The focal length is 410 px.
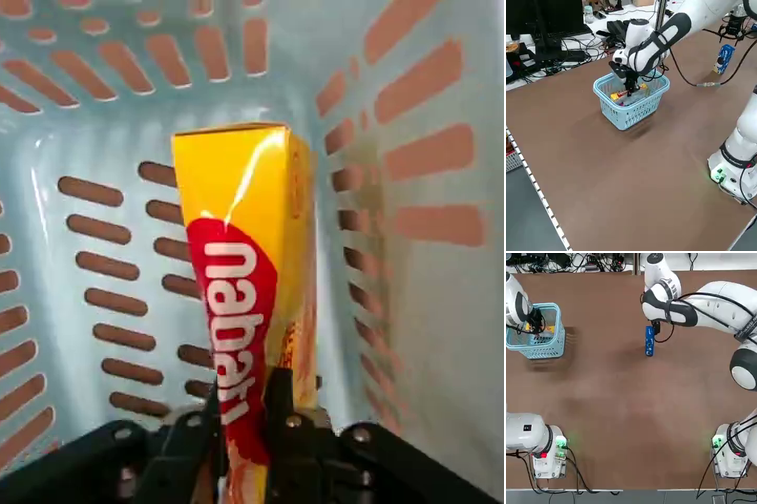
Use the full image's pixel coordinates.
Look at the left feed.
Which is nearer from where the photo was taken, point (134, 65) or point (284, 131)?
point (284, 131)

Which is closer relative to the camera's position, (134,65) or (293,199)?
(293,199)

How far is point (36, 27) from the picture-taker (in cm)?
14.6

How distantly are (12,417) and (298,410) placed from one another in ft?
0.512

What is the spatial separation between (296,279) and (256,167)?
0.138 ft

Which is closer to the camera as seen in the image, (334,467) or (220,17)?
(334,467)

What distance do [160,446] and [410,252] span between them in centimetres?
9.5

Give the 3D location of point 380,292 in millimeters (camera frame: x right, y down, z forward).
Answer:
(55, 17, 169)

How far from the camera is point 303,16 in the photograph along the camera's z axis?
0.504 ft

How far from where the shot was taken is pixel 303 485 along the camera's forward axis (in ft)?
0.250

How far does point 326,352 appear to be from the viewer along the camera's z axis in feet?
0.807

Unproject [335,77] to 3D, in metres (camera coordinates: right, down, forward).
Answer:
(0.035, -0.074, 0.170)

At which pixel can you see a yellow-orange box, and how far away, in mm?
[246,263], 107 mm

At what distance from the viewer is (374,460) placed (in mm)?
91

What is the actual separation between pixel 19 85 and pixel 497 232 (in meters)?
0.197

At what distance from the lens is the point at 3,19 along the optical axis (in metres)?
0.140

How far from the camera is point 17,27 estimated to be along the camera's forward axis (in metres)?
0.145

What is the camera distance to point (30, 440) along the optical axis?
0.690 ft
